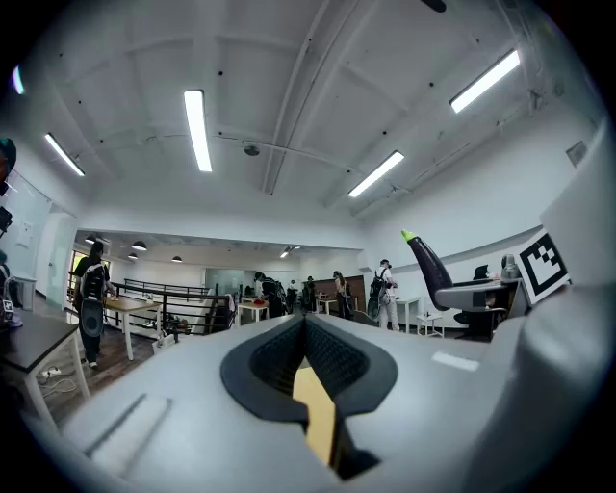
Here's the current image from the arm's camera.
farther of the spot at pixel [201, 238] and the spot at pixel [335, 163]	the spot at pixel [201, 238]
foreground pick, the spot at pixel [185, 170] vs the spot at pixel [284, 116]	the spot at pixel [284, 116]
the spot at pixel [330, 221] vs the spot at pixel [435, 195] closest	the spot at pixel [435, 195]
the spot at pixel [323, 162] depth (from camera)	2.72 m
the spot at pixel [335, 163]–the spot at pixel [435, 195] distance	2.38 m
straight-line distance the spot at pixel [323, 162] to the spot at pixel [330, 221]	1.69 m
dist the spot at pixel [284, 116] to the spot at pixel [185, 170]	2.64 m
